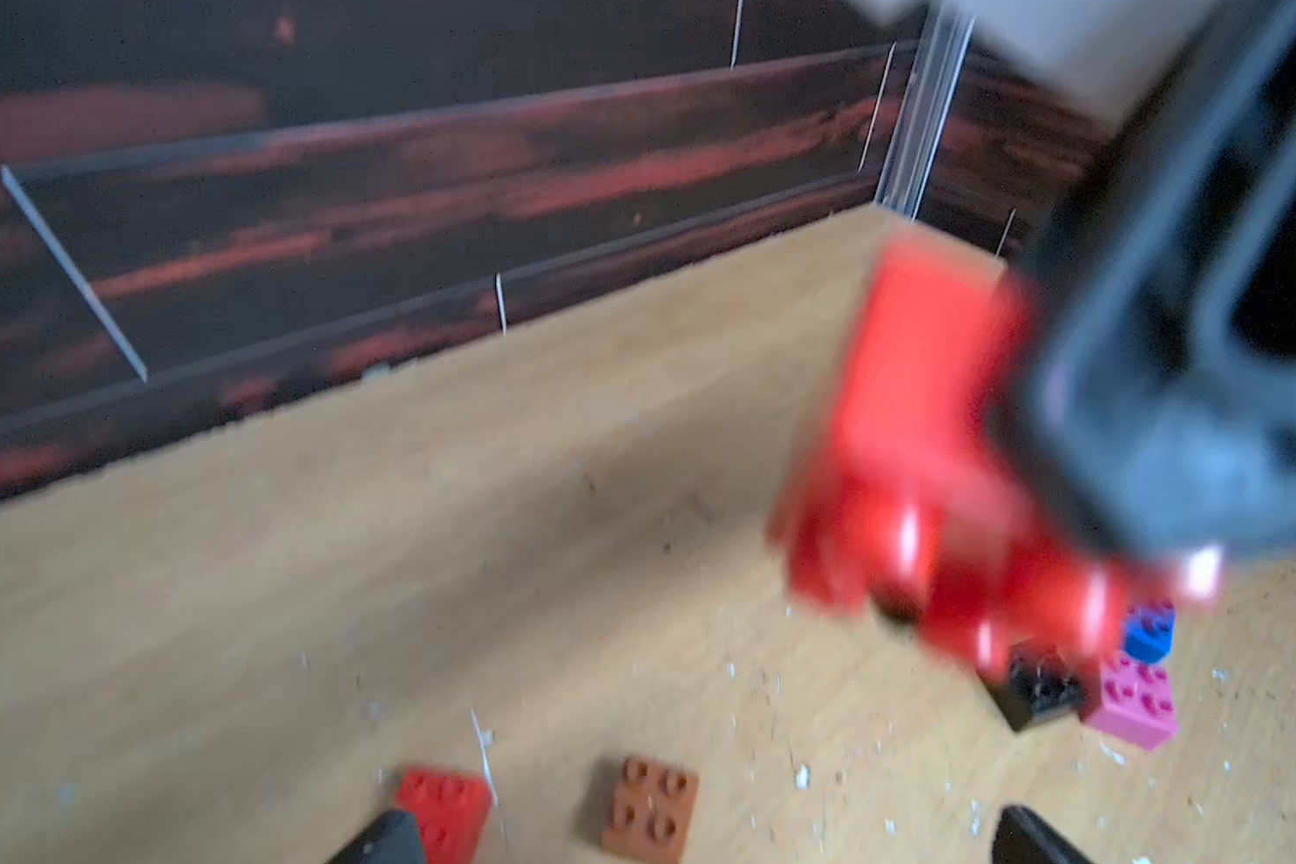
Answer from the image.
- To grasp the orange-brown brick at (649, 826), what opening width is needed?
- approx. 31 millimetres
